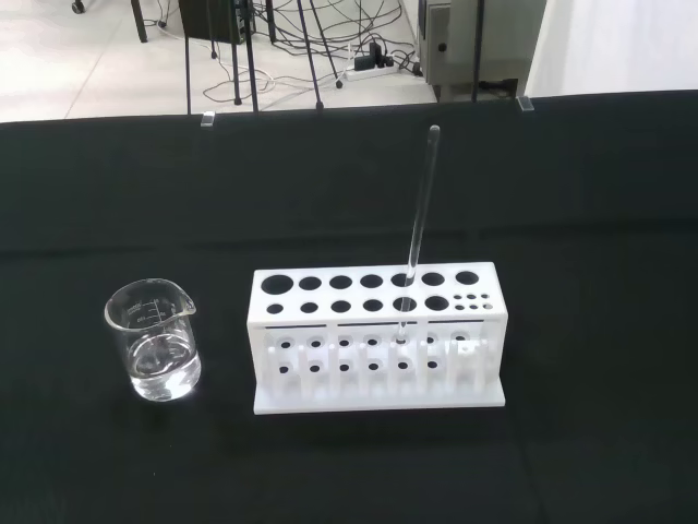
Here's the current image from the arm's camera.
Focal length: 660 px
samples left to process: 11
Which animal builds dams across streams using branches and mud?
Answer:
Beavers build dams across streams using branches and mud.
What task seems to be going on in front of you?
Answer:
It looks like a simple lab task with glassware, perhaps stirring the liquid in the beaker with a glass rod.
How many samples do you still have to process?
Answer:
There are 11 samples left to process.
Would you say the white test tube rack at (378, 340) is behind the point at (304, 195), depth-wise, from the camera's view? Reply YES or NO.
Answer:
NO
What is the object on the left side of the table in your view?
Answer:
A glass beaker
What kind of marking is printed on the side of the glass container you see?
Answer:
White measurement lines
